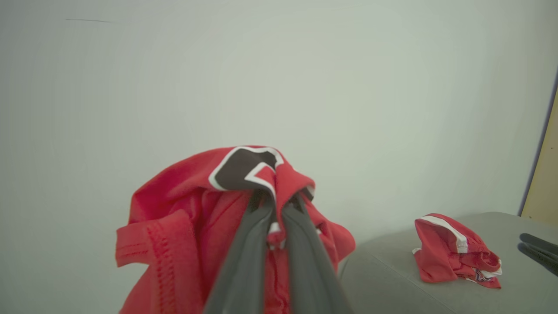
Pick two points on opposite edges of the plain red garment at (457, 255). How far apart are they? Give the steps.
Physical size: about 12.8 cm
Endpoints: (455, 279), (460, 223)
Apparent size = sqrt((460 - 455)^2 + (279 - 223)^2) = 56 px
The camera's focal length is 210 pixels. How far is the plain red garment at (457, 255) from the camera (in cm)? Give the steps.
Depth = focal length * physical size / apparent size = 210 * 12.8 / 56 = 48.0 cm
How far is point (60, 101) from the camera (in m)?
0.35
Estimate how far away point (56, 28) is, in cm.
32.5
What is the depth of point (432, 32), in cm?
72.2
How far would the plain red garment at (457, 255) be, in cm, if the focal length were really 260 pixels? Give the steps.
Depth = focal length * physical size / apparent size = 260 * 12.8 / 56 = 59.4 cm
